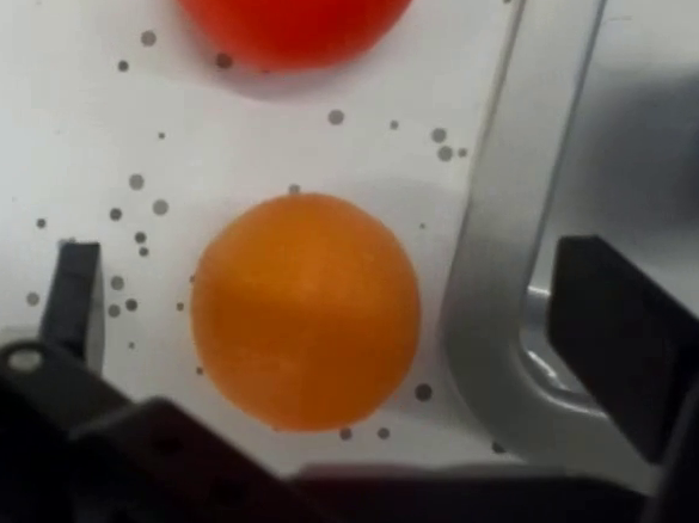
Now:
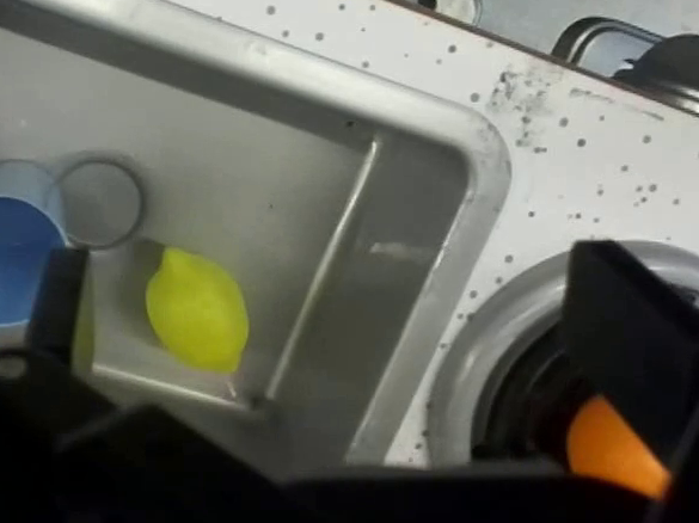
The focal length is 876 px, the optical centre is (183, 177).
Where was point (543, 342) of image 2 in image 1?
out of view
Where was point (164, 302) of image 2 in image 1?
out of view
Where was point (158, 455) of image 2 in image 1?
on the gripper
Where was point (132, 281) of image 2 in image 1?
out of view
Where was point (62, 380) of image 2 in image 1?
on the gripper
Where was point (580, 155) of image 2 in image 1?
out of view
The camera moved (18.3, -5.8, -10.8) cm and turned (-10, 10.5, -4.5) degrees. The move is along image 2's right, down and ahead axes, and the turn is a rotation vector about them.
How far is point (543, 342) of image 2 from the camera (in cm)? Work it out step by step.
Same point in image 1: out of view, so can't triangulate
Depth by eye ≈ 32.8 cm
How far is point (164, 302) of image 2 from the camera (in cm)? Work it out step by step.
Same point in image 1: out of view, so can't triangulate
Depth by eye ≈ 34.4 cm
